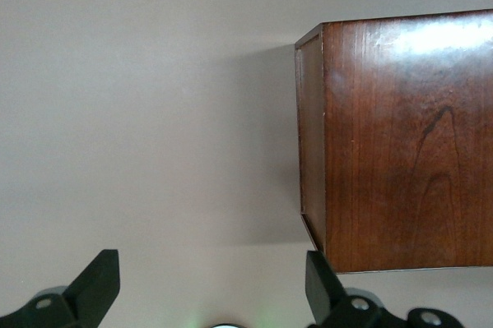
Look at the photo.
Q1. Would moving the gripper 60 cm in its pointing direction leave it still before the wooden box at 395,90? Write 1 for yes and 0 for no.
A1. 0

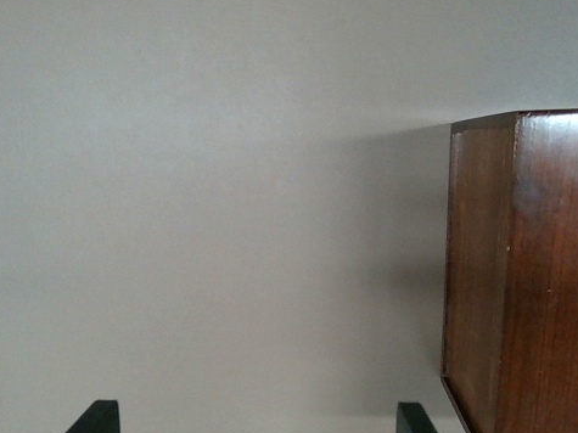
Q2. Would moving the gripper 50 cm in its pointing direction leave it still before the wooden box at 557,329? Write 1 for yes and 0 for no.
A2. 0

